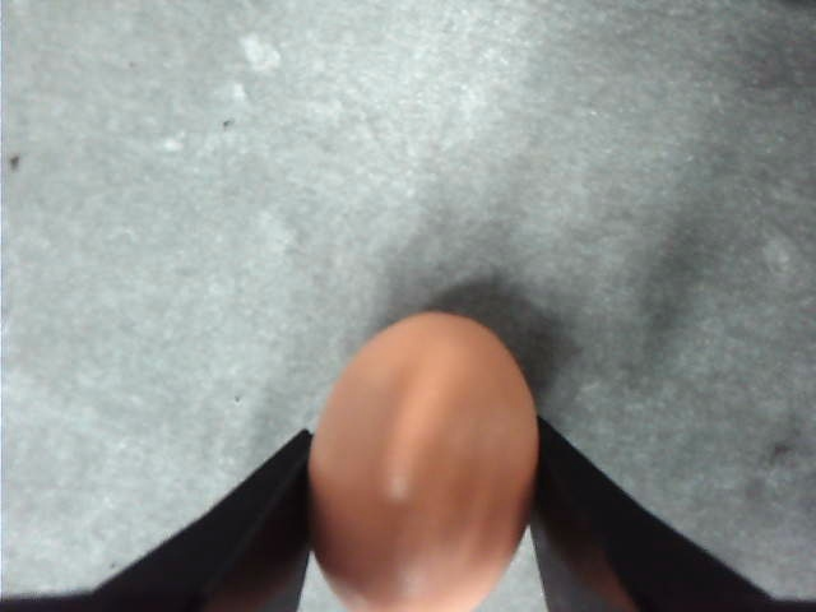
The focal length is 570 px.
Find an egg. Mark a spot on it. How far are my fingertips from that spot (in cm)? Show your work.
Where the fingertips would meet: at (422, 442), depth: about 12.3 cm
Egg: at (423, 458), depth: about 8.6 cm
Ahead = object depth - fingertip depth = 8.6 - 12.3 = -3.7 cm
Right of the fingertips: about 0.0 cm
Down from the fingertips: about -0.6 cm
Straight-line distance = sqrt(ahead^2 + right^2 + down^2) = sqrt((-3.7)^2 + 0.0^2 + (-0.6)^2) = 3.7 cm
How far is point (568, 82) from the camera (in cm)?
12.8
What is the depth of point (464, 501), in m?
0.086
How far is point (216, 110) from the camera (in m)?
0.139
